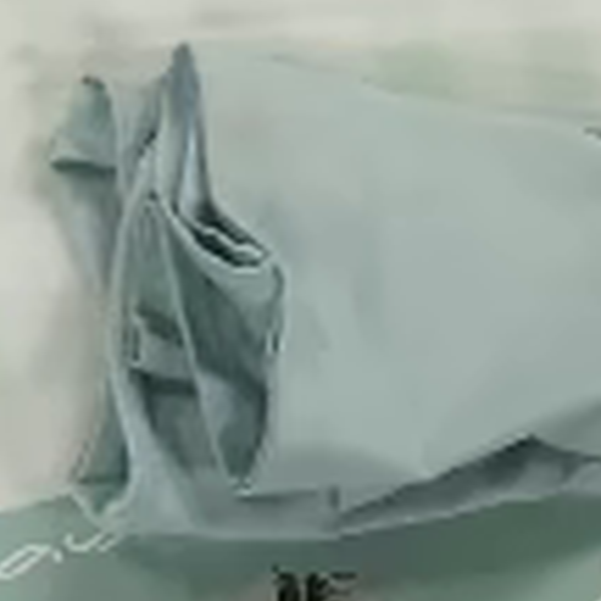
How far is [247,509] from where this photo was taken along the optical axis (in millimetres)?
501

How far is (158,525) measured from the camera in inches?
18.72

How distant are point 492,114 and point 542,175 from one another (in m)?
0.04

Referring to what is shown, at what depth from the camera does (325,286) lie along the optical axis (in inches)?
18.96

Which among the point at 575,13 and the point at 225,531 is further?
the point at 575,13

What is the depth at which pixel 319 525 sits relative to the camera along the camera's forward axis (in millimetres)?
514

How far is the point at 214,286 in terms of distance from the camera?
0.47 m

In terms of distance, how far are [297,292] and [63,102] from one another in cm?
12.3

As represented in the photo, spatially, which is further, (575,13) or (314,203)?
(575,13)

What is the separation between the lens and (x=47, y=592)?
463 mm

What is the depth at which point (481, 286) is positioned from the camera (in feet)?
1.67

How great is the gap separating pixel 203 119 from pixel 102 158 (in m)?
0.04

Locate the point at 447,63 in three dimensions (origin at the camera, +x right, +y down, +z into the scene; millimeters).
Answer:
(65, -105, 604)

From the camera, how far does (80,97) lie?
515 mm

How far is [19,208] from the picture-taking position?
0.50 meters

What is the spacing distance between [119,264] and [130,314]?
0.061 feet

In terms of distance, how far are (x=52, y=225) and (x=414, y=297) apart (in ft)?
0.45

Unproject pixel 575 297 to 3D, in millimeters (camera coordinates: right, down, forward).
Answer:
(108, -1, 523)

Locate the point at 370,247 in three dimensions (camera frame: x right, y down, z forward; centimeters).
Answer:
(2.6, -1.9, 49.7)

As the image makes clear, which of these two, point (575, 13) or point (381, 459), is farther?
point (575, 13)

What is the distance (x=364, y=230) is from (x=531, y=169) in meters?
0.09
